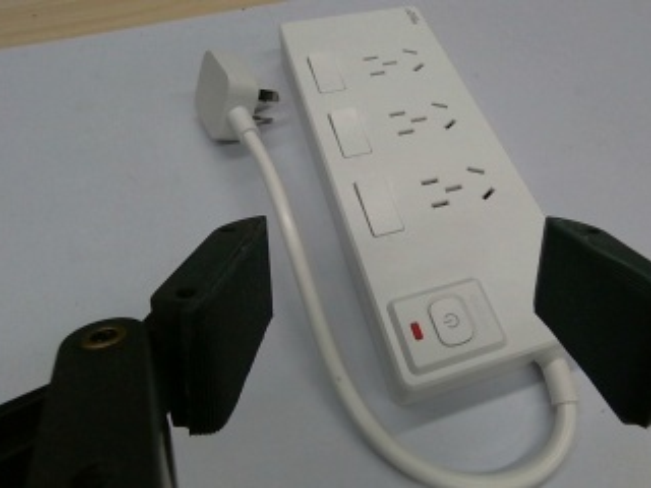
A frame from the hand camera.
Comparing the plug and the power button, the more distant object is the plug.
